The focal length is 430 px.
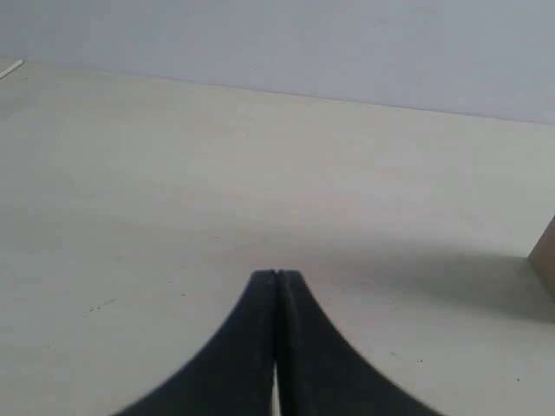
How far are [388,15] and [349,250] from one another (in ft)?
1.222

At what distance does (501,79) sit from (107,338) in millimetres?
639

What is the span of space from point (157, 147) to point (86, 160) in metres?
0.078

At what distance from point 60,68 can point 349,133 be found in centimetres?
44.2

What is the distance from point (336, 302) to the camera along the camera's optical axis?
0.343 m

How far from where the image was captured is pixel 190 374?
0.069m

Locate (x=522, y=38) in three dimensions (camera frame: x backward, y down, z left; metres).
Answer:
(-0.614, -0.213, -0.351)

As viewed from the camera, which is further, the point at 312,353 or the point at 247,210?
the point at 247,210

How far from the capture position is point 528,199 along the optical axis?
1.649ft

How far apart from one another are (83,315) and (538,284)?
0.383 m

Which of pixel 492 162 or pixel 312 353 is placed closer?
pixel 312 353

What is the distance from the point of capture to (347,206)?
1.475 ft

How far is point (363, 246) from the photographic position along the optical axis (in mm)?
401

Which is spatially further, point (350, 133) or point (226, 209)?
point (350, 133)

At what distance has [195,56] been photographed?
641mm

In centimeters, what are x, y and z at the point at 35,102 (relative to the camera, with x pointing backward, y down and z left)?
(-55.4, -11.0, 30.8)

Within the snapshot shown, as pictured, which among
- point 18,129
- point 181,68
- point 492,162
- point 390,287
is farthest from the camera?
point 181,68

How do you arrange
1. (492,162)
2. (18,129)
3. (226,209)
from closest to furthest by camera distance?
(226,209) → (18,129) → (492,162)

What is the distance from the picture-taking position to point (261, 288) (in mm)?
103

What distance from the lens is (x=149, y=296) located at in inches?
12.85

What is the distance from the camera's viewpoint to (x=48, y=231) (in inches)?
14.60

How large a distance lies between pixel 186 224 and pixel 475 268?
0.270m

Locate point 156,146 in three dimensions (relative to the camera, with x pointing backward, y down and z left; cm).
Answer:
(-50.2, -5.0, 14.0)
